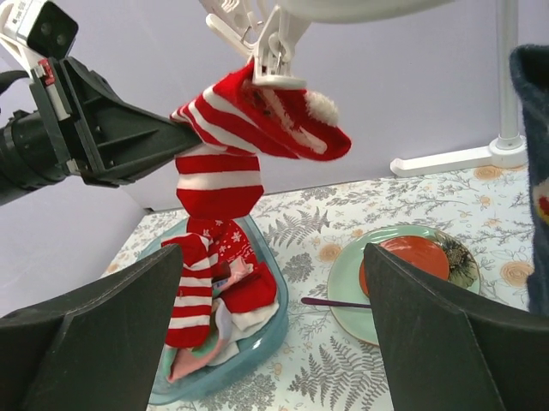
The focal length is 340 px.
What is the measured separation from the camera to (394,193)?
0.608 meters

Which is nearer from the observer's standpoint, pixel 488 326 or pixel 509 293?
pixel 488 326

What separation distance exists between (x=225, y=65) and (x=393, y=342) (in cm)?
60.6

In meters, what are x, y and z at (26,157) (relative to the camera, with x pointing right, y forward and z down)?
(-0.198, 0.265, -0.041)

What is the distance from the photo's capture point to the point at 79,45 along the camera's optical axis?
2.235 feet

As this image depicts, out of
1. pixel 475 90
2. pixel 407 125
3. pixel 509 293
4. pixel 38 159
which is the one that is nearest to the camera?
pixel 38 159

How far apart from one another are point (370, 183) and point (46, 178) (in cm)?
53.3

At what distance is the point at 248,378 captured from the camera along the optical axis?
0.467m

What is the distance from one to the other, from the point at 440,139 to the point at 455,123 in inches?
1.47

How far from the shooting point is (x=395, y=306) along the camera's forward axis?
4.35 inches

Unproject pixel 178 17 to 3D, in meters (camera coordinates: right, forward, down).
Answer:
(-0.166, 0.578, -0.333)

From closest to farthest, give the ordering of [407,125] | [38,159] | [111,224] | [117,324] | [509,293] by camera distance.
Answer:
[117,324] < [38,159] < [509,293] < [407,125] < [111,224]

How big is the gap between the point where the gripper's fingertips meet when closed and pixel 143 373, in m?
0.068

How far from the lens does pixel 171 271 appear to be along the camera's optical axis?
13.4 cm

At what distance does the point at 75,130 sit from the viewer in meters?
0.262

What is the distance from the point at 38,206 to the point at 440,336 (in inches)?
35.51

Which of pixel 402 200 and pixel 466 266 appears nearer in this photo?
pixel 466 266

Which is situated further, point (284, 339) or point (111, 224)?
point (111, 224)

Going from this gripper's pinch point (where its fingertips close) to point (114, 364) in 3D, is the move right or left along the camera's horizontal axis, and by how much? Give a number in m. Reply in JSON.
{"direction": "left", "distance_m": 0.041}

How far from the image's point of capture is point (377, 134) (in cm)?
62.1

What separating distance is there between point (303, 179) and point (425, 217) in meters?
0.286

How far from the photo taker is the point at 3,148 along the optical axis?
0.262 m

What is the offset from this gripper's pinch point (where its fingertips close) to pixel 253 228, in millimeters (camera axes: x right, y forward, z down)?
(-35, 434, 14)

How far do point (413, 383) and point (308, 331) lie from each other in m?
0.404

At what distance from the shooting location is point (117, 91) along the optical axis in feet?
2.404

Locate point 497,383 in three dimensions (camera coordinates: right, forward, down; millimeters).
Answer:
(41, 61, 32)

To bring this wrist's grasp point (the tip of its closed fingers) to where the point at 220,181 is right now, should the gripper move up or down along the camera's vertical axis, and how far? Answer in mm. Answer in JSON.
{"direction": "up", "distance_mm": 42}
